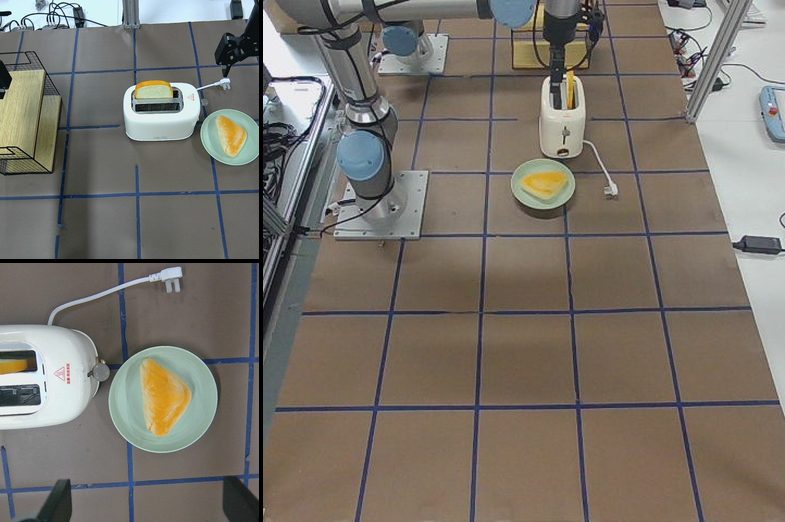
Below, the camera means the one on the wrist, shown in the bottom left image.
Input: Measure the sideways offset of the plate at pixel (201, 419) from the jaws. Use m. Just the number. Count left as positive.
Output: -0.130
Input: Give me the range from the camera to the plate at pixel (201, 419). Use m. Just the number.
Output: 0.477
